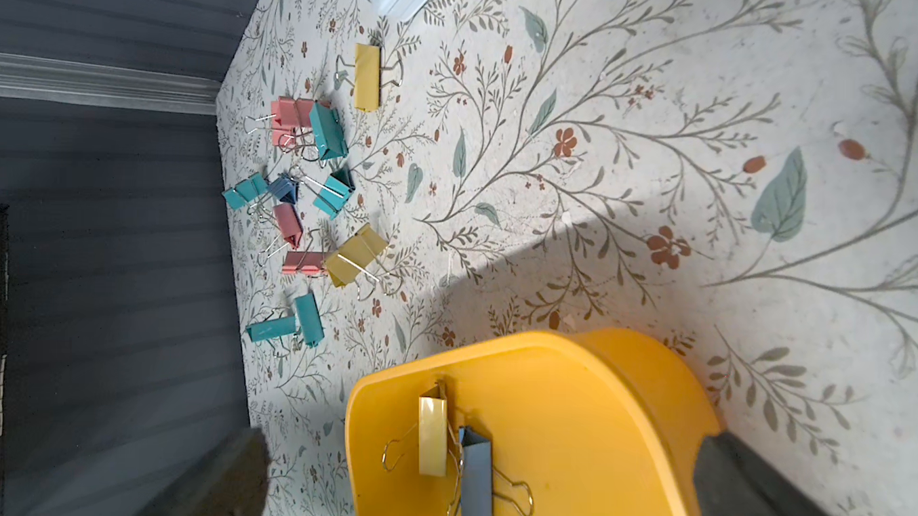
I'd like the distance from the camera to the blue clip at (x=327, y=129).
44.2 cm
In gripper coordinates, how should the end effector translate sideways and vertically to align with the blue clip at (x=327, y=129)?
left by 15.7 cm; down by 5.6 cm
